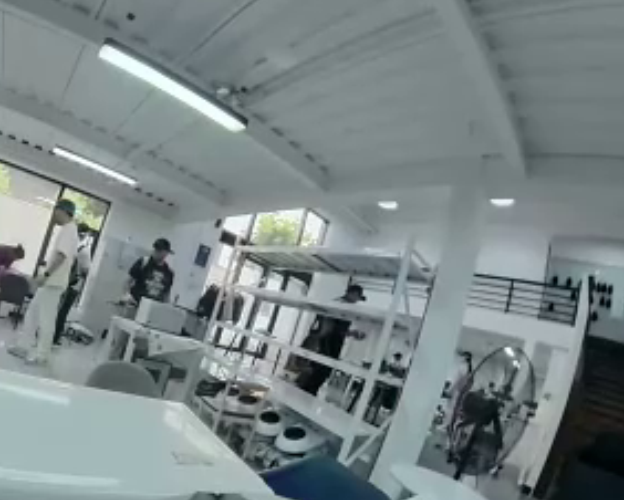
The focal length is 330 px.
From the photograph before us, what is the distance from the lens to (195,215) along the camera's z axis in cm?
499.9

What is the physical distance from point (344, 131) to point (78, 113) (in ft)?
10.051

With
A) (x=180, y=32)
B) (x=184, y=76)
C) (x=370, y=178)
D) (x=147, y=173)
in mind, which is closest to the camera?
(x=180, y=32)

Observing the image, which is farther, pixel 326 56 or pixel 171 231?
pixel 171 231

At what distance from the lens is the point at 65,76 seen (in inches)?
105.42

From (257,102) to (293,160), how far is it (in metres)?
0.726

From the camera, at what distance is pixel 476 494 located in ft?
4.290

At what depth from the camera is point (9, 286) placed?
10.741ft

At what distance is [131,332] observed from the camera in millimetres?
2499

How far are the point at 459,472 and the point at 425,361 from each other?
844 mm

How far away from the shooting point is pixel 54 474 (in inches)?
6.47

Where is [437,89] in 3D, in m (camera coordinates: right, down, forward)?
(0.887, -1.113, 2.342)

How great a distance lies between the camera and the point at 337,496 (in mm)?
664

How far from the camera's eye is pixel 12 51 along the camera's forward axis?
225.5cm

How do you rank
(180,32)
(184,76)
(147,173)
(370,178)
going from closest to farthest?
(180,32) → (184,76) → (370,178) → (147,173)

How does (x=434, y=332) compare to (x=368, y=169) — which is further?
(x=368, y=169)

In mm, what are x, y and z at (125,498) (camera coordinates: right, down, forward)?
(-141, 197, 187)

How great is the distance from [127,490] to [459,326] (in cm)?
271.9

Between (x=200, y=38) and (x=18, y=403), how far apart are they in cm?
268.3

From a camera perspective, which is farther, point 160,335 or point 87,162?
point 87,162

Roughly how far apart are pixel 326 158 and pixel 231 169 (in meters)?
1.371

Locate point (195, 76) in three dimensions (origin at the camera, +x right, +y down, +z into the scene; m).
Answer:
(-0.890, -1.505, 2.650)

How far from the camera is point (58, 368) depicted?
2684 millimetres
